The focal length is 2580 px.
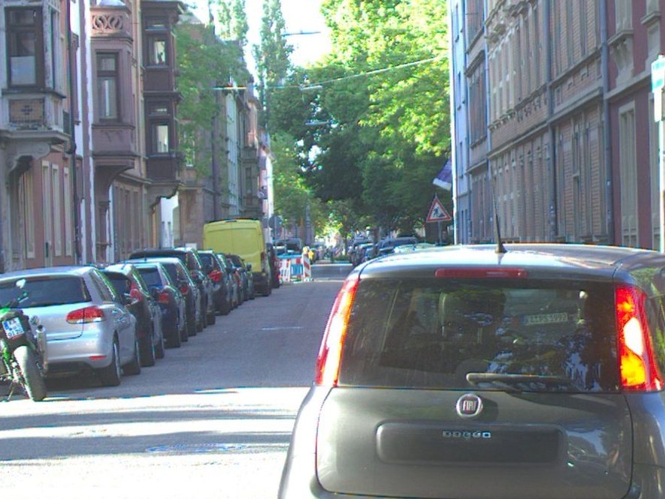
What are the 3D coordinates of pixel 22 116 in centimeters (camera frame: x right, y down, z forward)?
(-637, -273, 5339)

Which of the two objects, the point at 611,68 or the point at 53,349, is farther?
the point at 611,68

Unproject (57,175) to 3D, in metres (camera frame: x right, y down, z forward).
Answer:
(-6.31, -1.69, 59.37)

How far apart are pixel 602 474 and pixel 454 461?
0.55m

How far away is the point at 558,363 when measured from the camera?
9.27 meters

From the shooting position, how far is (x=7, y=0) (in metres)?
52.1

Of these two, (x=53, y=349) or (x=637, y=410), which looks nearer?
(x=637, y=410)

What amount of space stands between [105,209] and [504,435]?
62303 mm

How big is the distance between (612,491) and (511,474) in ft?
1.21

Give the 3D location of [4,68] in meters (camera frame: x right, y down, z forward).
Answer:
(-6.58, -3.60, 51.97)

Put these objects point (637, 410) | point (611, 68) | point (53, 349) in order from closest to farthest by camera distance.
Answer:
1. point (637, 410)
2. point (53, 349)
3. point (611, 68)

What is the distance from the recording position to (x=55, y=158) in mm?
59528

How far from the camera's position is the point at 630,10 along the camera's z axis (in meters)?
47.2

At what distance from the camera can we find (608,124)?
5177 cm

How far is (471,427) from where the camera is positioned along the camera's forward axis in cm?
927

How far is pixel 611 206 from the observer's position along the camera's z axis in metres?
52.5

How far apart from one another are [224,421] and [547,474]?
1337 cm

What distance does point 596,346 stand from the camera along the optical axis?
916cm

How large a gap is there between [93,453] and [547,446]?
1013cm

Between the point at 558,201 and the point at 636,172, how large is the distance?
20471 millimetres

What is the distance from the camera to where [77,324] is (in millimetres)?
30291

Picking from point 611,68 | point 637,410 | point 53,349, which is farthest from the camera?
point 611,68
